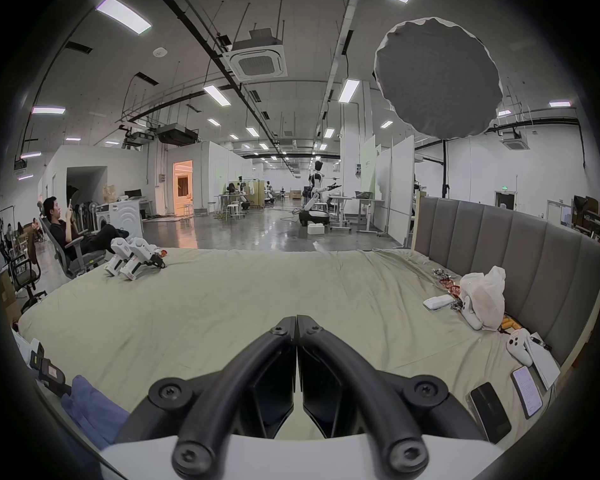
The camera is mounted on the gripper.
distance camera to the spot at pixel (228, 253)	0.9 m.
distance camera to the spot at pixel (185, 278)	0.6 m.
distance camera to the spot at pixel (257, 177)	7.0 m.
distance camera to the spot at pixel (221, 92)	3.2 m.
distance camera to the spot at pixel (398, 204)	2.7 m.
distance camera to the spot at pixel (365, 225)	4.3 m.
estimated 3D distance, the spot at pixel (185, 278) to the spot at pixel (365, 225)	4.2 m.
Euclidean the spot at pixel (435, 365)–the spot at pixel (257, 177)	7.6 m.
